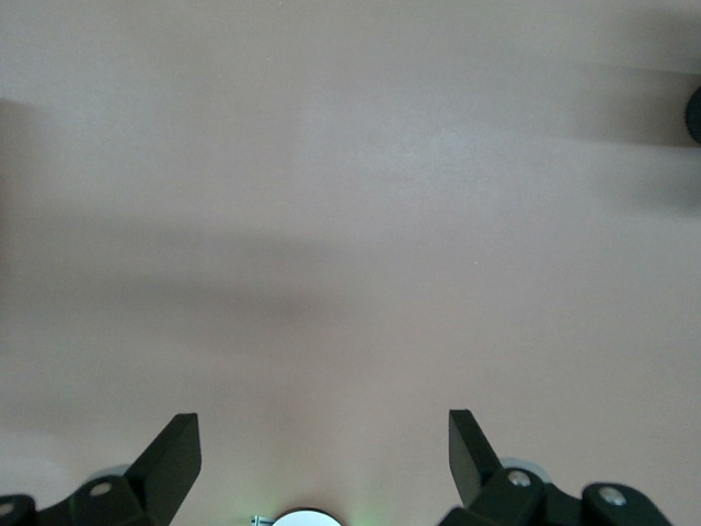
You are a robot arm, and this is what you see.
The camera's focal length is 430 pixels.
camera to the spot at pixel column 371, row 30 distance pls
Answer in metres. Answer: Roughly 0.580 meters.
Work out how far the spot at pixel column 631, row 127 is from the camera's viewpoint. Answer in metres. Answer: Roughly 0.600 meters.
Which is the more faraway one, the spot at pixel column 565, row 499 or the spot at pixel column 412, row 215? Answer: The spot at pixel column 412, row 215.
